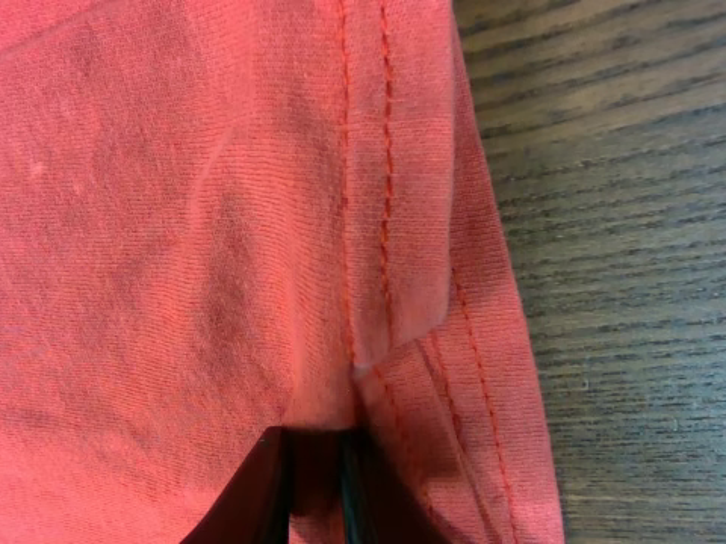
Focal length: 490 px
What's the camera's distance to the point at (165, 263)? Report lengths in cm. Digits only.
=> 9.9
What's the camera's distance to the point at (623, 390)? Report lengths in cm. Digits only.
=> 8.5
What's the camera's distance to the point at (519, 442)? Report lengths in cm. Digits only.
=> 9.1
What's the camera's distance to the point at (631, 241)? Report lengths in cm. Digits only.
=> 7.9
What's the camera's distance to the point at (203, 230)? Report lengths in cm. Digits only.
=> 9.6
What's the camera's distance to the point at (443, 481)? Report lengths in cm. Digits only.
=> 9.4
